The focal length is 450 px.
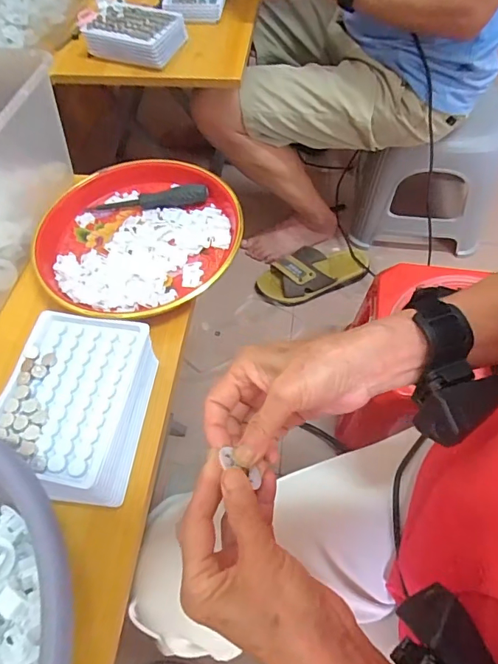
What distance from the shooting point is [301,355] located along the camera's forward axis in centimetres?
29.2

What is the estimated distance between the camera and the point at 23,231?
515mm

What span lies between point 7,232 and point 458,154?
819 mm

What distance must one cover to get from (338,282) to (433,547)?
0.768 meters

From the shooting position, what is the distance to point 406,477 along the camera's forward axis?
1.322 ft

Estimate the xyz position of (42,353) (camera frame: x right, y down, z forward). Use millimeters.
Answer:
(-166, 16, 368)

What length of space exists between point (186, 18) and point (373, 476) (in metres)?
0.735

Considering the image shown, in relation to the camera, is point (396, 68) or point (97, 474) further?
point (396, 68)

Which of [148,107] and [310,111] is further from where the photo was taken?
[148,107]

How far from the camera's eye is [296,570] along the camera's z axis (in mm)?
244

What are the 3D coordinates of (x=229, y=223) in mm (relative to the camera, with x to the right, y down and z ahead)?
(-22, -124, 510)

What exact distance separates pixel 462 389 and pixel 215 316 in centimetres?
77.1

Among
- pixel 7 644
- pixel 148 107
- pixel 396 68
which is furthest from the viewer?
pixel 148 107

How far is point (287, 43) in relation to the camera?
2.961 feet

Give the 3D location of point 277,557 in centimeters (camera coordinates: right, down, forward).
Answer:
(1.5, 11.9, 24.6)

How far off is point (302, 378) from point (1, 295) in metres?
0.357

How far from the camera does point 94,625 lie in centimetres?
35.4

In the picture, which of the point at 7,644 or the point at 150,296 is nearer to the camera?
the point at 7,644

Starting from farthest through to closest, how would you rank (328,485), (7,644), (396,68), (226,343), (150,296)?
(226,343) > (396,68) > (150,296) > (328,485) > (7,644)

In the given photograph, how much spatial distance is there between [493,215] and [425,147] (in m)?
0.278

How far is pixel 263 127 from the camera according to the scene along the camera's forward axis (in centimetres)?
79.3

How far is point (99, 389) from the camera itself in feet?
1.158

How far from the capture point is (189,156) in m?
1.302
